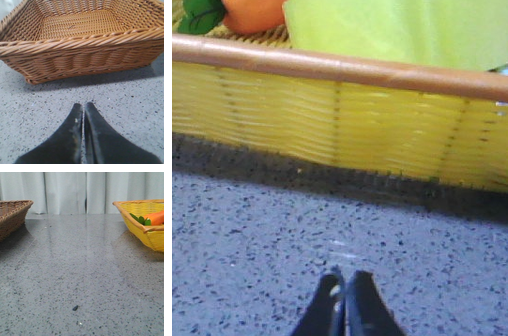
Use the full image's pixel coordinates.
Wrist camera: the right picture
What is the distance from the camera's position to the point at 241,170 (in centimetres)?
22.0

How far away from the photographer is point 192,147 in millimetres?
232

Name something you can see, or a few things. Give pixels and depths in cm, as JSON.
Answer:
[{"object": "tape", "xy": [417, 12], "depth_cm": 17.9}, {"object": "yellow basket", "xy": [322, 116], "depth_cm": 18.5}]

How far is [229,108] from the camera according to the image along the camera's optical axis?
19.4 cm

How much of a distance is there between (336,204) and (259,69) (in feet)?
0.23

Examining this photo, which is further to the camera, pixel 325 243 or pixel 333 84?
pixel 325 243

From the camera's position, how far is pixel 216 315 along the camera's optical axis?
0.16 meters

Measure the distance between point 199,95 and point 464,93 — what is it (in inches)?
4.11

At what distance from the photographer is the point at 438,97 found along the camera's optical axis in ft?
0.53

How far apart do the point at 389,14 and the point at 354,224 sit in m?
0.09

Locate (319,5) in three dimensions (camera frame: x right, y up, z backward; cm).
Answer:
(-0.8, 6.7, -19.1)

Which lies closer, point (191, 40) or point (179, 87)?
point (191, 40)

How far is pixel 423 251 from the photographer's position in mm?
187

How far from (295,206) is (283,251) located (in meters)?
0.03

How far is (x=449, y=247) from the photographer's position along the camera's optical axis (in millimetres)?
190

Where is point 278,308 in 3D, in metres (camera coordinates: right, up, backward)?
(-0.022, -0.050, -0.163)

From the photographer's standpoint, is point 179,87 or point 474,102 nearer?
point 474,102

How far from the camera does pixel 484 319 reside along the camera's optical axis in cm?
16.3
